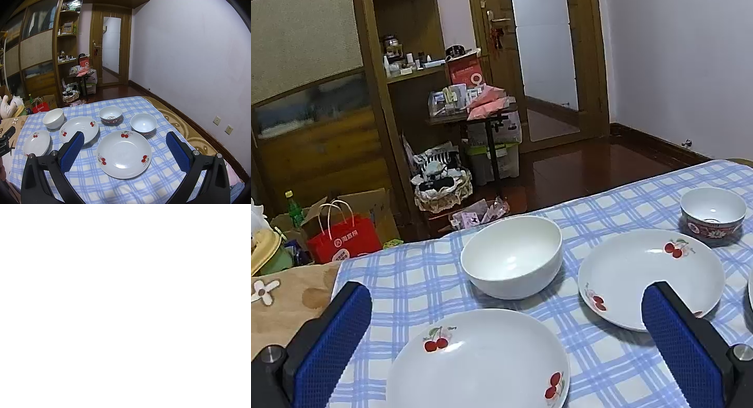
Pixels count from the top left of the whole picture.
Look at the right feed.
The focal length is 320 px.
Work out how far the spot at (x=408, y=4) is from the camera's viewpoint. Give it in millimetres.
1315 mm
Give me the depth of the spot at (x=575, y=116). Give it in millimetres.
2268 mm
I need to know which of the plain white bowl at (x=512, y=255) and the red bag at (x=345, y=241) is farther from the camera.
The red bag
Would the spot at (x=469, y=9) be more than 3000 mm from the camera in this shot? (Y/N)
N
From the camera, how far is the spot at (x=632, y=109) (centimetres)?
208.0 cm
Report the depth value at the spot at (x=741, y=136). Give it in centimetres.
125.7 cm
